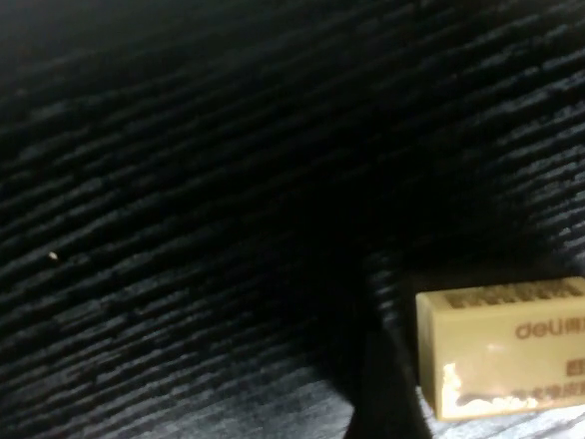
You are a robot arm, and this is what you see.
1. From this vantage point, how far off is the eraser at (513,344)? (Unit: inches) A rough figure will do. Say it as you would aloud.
four inches
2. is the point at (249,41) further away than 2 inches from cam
yes
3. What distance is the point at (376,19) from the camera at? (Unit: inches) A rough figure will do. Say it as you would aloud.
four inches
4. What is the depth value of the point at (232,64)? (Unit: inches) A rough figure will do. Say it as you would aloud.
four inches
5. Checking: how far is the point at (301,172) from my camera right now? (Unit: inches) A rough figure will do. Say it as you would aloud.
four inches
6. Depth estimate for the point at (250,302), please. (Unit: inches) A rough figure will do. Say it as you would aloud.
four inches
